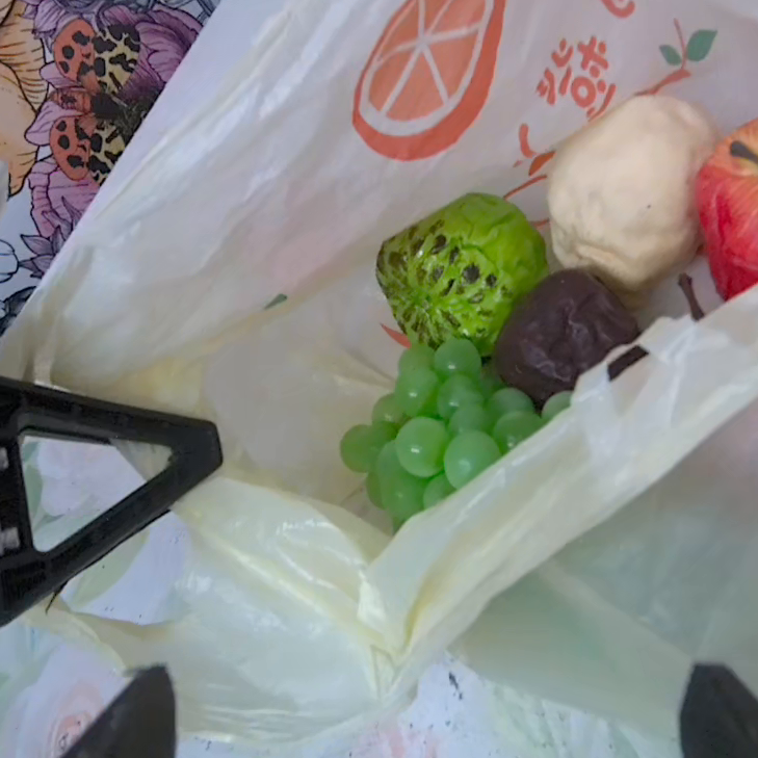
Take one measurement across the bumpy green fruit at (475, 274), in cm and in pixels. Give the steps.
Real span ≈ 7.0 cm
Opposite edges: (396, 320), (541, 237)
Apparent span = √((541 - 396)² + (320 - 237)²) = 167 px
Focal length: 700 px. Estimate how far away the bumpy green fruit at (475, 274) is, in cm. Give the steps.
Distance from the camera = focal length × real span / apparent span = 700 × 7.0 / 167 = 29.3 cm
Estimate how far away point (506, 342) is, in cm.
25.8
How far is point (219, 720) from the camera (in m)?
0.23
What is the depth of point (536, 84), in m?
0.24
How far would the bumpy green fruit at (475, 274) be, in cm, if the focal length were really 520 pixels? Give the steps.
Distance from the camera = focal length × real span / apparent span = 520 × 7.0 / 167 = 21.8 cm
